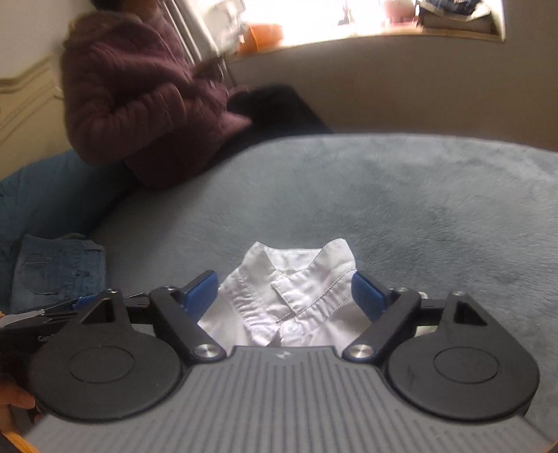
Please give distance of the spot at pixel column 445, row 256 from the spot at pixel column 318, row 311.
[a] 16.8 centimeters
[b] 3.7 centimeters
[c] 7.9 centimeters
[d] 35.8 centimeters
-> a
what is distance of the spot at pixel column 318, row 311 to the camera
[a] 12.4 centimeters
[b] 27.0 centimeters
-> b
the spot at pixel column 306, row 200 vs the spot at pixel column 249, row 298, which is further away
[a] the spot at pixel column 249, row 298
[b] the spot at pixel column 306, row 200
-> b
